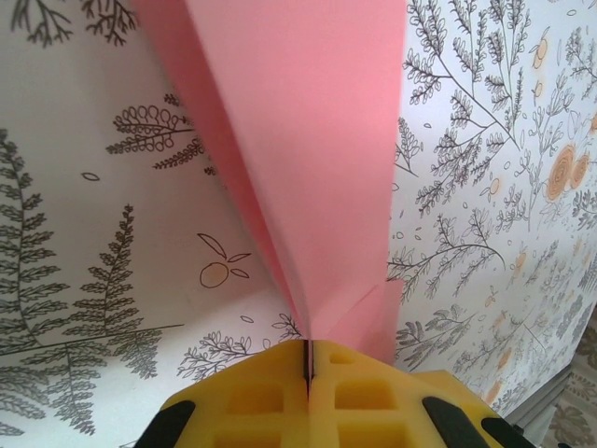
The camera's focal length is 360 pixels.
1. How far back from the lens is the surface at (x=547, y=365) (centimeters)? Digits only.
43.2
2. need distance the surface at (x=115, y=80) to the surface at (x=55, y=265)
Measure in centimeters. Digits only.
4.1
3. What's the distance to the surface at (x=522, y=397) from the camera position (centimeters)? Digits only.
40.8
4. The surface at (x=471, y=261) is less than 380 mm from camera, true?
Yes
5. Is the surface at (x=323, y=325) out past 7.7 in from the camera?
No
